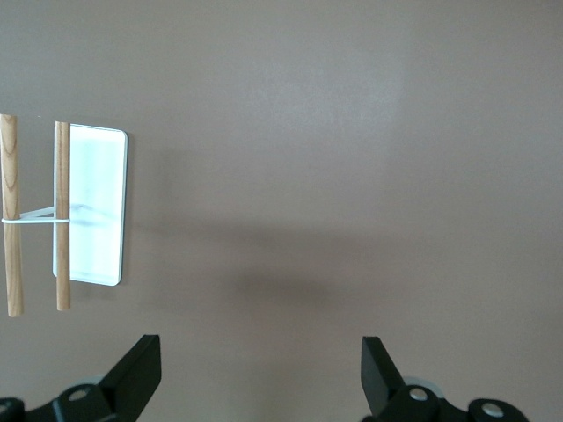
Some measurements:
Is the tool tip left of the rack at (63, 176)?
no
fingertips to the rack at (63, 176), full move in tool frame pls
left 0.255 m, up 0.087 m, forward 0.249 m
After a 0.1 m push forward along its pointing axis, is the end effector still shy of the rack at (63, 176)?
yes
